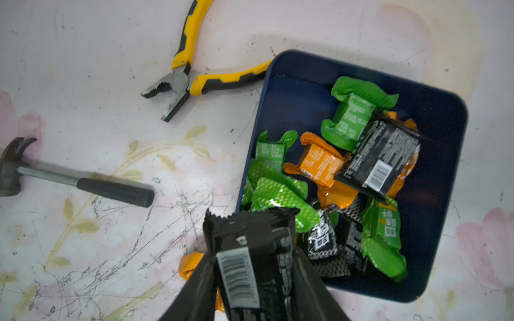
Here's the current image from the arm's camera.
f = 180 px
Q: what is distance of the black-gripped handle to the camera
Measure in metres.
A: 0.201
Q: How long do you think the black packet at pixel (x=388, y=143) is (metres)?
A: 0.076
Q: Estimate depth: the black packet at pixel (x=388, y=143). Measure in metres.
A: 0.181
